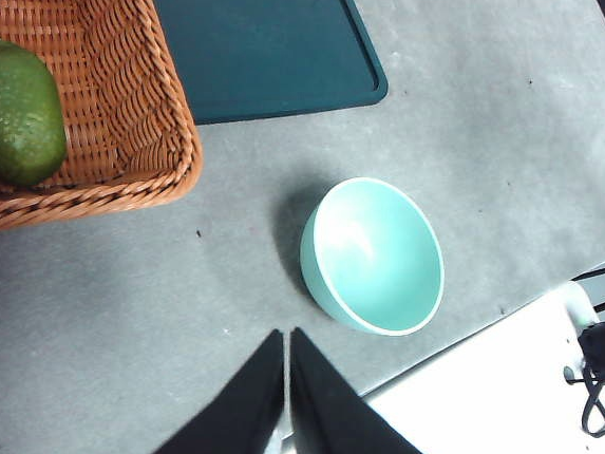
Operator: Would turning the camera right reduce the error in centring the wicker basket seen at <143, 100>?
Robot: no
Operator: Someone facing the camera is told to glance toward the avocado seen at <8, 111>. With 12 o'clock straight ahead, should they glance nearer 3 o'clock or 9 o'clock?
Robot: 3 o'clock
Operator: Which half of the picture would contain the avocado seen at <8, 111>, right or left, after a flip that keeps the top and bottom edges where they are?
Robot: right
